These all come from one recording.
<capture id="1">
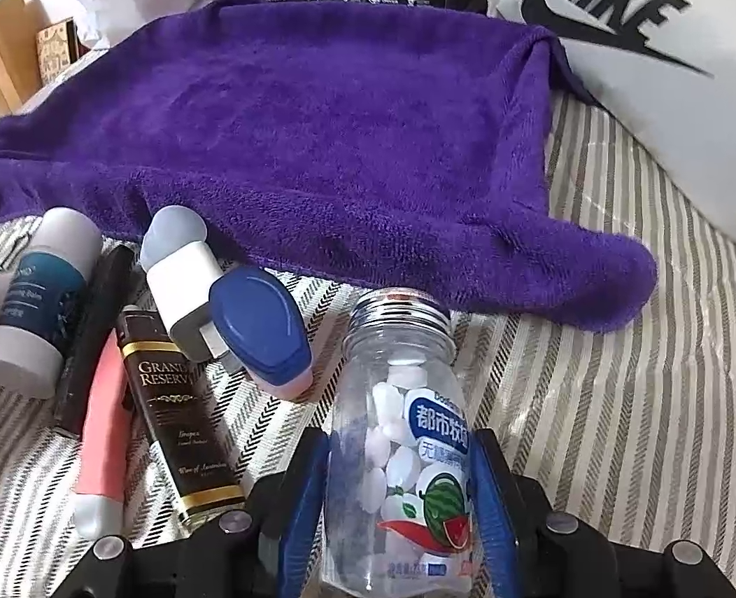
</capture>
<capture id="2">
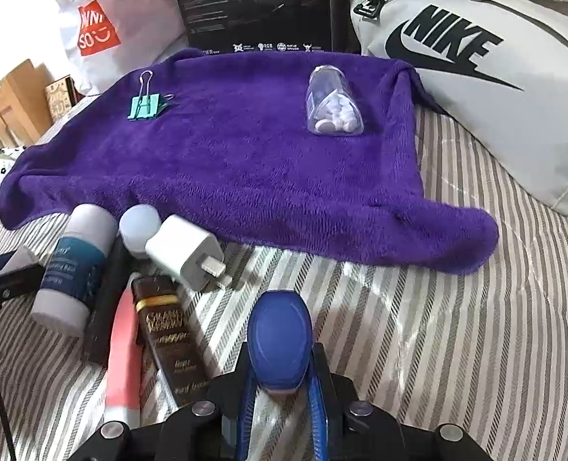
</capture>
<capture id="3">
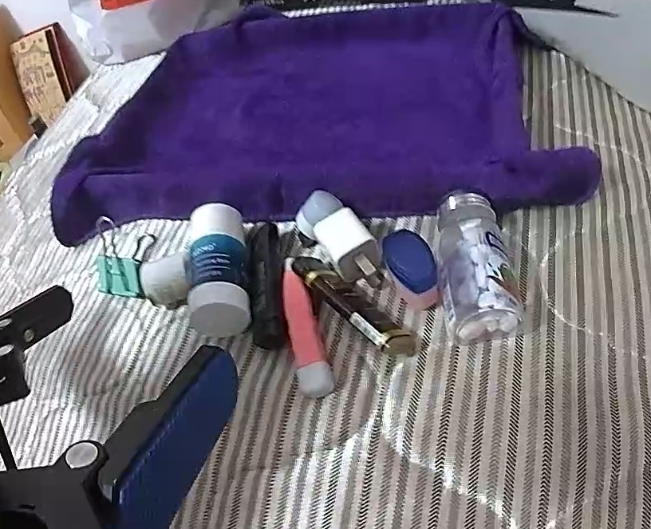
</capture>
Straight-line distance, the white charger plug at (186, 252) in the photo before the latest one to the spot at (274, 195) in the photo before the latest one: 47 millimeters.
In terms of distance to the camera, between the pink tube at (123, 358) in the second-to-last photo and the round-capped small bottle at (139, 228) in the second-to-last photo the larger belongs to the round-capped small bottle.
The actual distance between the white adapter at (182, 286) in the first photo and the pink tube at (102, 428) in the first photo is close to 54 millimeters.
